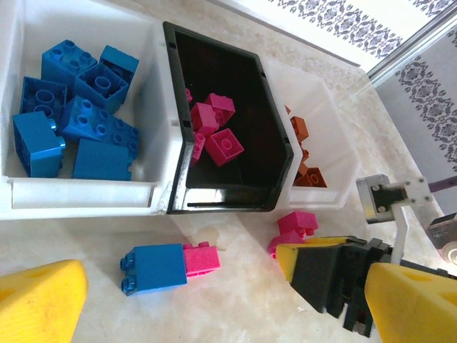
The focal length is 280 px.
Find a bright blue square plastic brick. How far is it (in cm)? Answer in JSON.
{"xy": [153, 267], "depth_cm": 20.7}
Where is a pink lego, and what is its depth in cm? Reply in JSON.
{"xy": [223, 146], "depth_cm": 31.3}
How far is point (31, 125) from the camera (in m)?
0.191
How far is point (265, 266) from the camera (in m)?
0.298
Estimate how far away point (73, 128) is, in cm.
21.5
